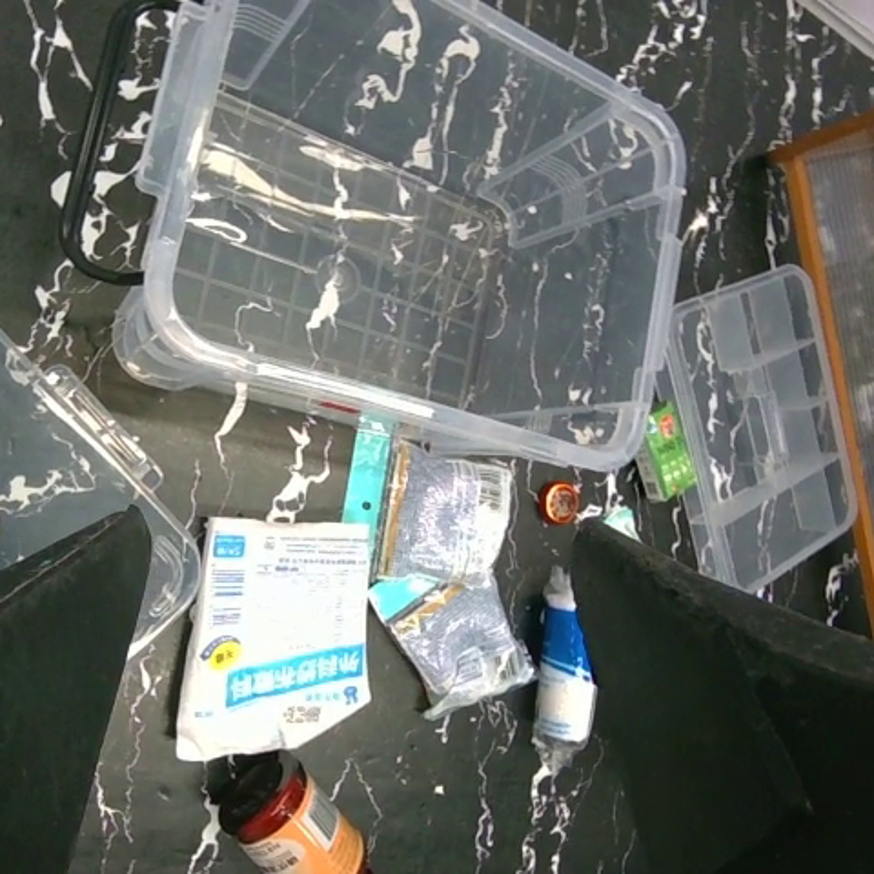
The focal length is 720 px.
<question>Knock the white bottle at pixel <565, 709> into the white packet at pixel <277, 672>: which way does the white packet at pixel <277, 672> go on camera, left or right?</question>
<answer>left</answer>
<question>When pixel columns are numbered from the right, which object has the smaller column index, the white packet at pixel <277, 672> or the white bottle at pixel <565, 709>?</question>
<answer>the white bottle</answer>
